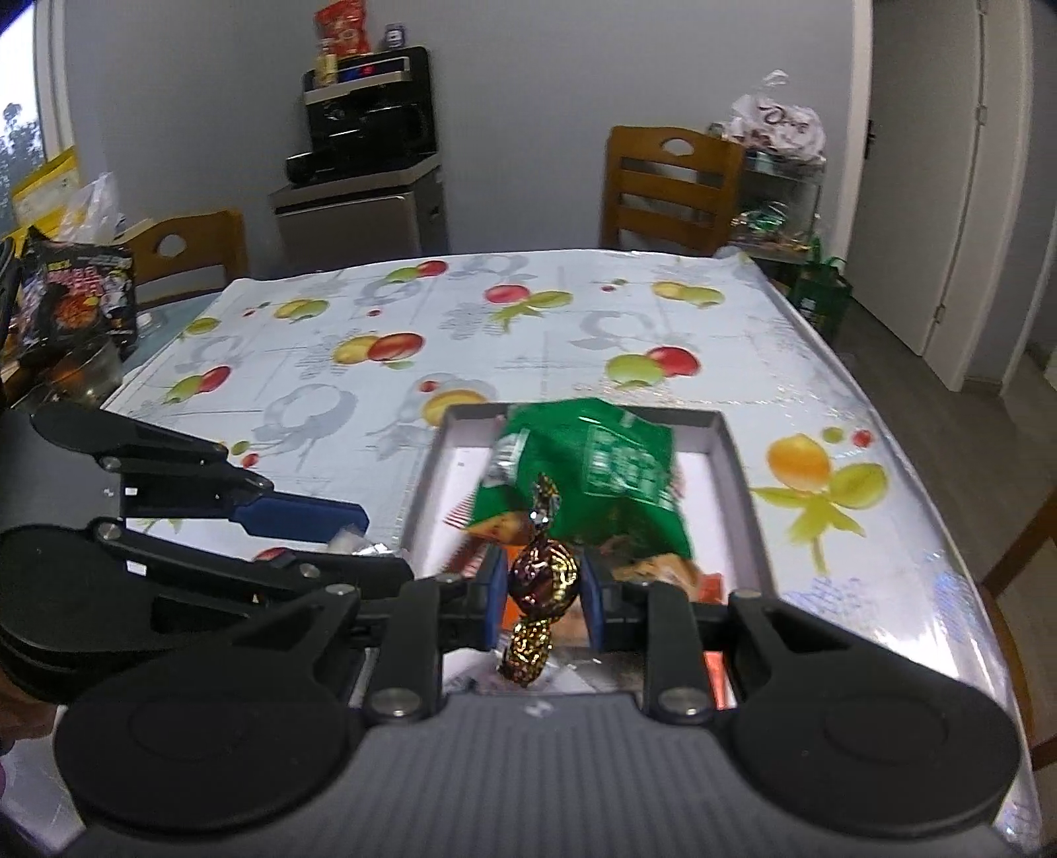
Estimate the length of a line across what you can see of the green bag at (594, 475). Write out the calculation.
Actual span ≈ 9.7 cm
Opposite edges: (489, 463), (671, 485)
Apparent span = √((671 − 489)² + (485 − 463)²) = 183 px
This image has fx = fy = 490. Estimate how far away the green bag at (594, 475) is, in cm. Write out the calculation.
Distance from the camera = focal length × actual span ÷ apparent span = 490 × 9.7 ÷ 183 = 26.0 cm
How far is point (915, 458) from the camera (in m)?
1.378
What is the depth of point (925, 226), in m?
1.700
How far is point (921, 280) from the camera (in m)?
1.834
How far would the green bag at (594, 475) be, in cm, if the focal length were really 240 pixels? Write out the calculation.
Distance from the camera = focal length × actual span ÷ apparent span = 240 × 9.7 ÷ 183 = 12.7 cm
